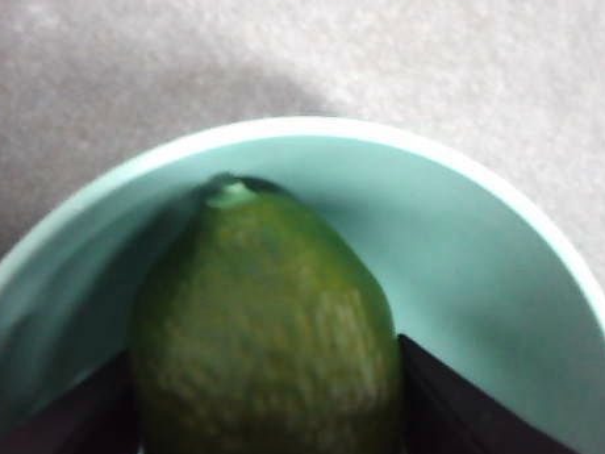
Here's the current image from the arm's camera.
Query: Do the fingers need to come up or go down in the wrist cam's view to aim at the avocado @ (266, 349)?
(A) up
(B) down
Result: A
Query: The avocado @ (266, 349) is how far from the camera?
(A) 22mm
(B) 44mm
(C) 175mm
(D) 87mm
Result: D
